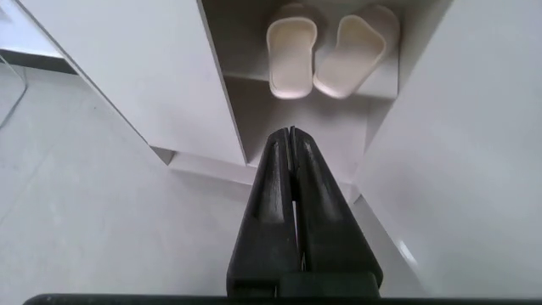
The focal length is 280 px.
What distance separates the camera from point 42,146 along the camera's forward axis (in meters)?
0.961

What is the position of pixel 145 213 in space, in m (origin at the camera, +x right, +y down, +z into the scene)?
(-0.373, 0.182, 0.839)

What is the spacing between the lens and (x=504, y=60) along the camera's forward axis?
9.86 inches

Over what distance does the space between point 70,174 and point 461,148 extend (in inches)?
41.30

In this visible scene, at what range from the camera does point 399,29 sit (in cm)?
54.4

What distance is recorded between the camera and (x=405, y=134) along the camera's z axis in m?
0.424

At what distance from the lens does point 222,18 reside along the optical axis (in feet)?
1.948

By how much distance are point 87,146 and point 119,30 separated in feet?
2.294

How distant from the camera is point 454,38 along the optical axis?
0.293 metres

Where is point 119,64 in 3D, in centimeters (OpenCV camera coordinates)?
(-25.4, -14.8, 46.9)

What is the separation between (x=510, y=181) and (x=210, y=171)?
0.714 m

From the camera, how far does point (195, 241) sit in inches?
31.40

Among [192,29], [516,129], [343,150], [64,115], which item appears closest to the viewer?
[516,129]

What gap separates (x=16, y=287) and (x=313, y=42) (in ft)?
3.298

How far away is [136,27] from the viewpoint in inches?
15.32

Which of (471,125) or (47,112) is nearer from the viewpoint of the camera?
(471,125)

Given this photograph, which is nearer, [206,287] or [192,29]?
[192,29]

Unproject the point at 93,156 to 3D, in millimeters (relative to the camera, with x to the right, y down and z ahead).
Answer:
(-589, 14, 933)

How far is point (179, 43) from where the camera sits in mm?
400

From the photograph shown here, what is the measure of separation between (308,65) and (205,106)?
8.15 inches

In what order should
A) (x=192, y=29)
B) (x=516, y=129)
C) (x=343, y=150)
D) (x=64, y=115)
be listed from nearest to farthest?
(x=516, y=129) < (x=192, y=29) < (x=343, y=150) < (x=64, y=115)

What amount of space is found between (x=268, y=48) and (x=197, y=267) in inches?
23.50

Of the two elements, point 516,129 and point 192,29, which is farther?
point 192,29
